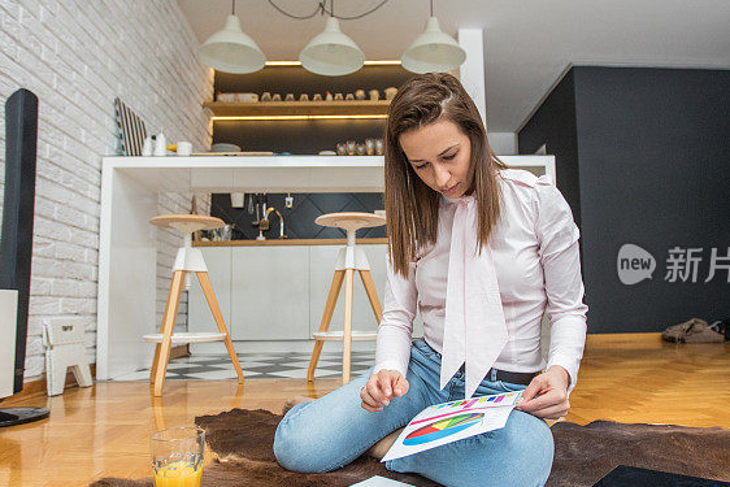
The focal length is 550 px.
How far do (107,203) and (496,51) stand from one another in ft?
11.7

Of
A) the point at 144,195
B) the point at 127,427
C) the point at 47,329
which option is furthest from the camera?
the point at 144,195

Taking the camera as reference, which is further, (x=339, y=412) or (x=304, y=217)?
(x=304, y=217)

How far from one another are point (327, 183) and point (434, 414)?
90.4 inches

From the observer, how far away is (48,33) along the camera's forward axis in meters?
2.40

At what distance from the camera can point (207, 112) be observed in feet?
16.3

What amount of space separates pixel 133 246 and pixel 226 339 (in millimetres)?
894

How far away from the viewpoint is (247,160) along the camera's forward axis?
2.81 meters

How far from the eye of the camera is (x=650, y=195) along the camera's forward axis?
4953 millimetres

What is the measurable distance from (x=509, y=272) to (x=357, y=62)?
9.04ft

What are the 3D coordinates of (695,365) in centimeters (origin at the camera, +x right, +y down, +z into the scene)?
(185, 68, 296)

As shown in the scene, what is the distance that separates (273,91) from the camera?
5.17 m

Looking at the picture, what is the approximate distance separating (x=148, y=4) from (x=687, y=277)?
4.83m

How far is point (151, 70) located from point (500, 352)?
131 inches

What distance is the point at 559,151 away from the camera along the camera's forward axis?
5.47 metres

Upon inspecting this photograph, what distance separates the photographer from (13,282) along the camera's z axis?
1.72 meters

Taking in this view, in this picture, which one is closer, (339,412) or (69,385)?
(339,412)

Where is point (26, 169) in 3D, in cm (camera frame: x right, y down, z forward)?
(-105, -23, 176)

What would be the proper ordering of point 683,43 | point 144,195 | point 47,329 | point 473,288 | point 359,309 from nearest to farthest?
point 473,288, point 47,329, point 144,195, point 359,309, point 683,43

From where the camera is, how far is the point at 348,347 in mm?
2418

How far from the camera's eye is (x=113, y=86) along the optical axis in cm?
306

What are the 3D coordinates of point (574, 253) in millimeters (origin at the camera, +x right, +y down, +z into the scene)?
(410, 21, 1054)

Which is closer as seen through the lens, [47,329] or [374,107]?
[47,329]
